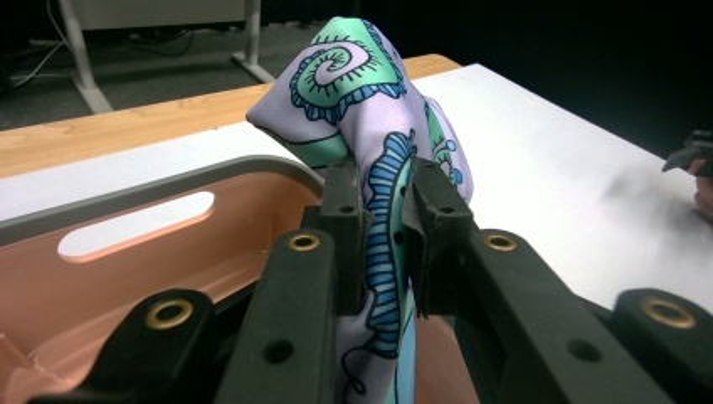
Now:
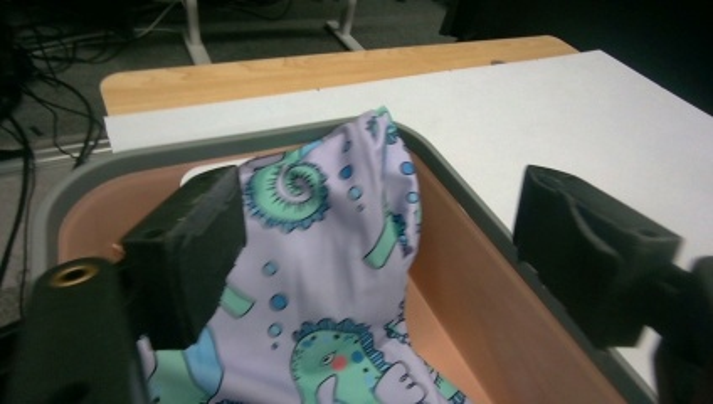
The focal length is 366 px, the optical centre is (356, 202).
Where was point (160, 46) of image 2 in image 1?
[47, 93]
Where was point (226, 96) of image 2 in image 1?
[116, 147]
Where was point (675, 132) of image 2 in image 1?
[543, 129]
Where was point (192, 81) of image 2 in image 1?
[76, 135]
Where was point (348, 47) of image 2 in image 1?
[258, 77]
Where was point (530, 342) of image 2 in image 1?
[421, 339]
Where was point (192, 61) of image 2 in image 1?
[87, 106]
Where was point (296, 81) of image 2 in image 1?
[193, 122]
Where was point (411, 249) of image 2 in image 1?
hidden
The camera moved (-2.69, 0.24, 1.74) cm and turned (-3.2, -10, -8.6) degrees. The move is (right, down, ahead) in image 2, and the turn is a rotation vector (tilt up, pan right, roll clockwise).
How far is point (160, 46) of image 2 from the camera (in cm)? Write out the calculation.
In image 1: (47, 93)
Lens distortion: small
Corrected for the turn = (47, 93) rotated by (3.2, 10, 8.6) degrees = (157, 48)
Disparity in x = 157 − 160 = -3 px, too small to triangulate
Estimated depth ≈ 160.1 cm
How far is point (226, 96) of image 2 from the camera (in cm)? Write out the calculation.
In image 1: (116, 147)
Lens distortion: small
Corrected for the turn = (116, 147) rotated by (3.2, 10, 8.6) degrees = (207, 104)
Disparity in x = 207 − 226 = -19 px
Pixels from centre = 207 − 356 = -149 px
Depth = (focal length × move right − pixels from centre × move ahead) ÷ disparity = (366 × (-2.69) − (-149) × 1.74) ÷ (-19) = (-984.54 − (-259.26)) ÷ (-19) = -725.28 ÷ (-19) = 38.2 cm
